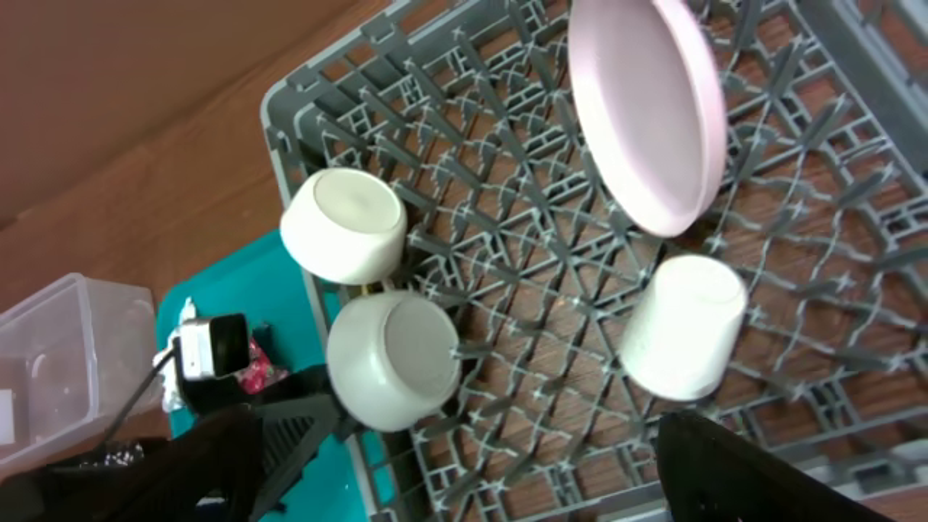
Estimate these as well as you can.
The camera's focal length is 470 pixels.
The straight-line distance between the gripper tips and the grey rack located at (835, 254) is thirty-nine centimetres.
